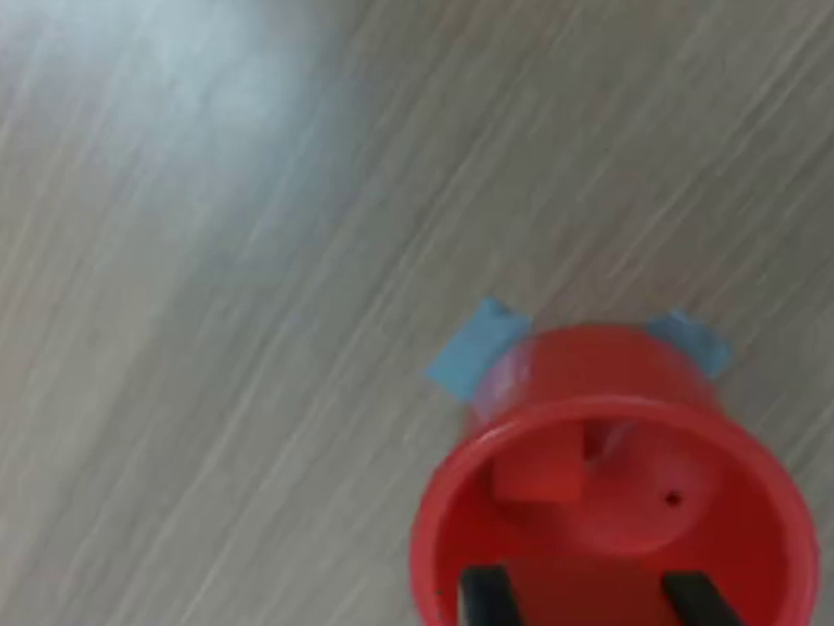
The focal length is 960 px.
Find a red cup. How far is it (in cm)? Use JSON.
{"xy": [600, 453], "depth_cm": 29.6}
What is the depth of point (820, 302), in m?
0.279
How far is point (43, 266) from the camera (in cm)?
30.9
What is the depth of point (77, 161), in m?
0.297
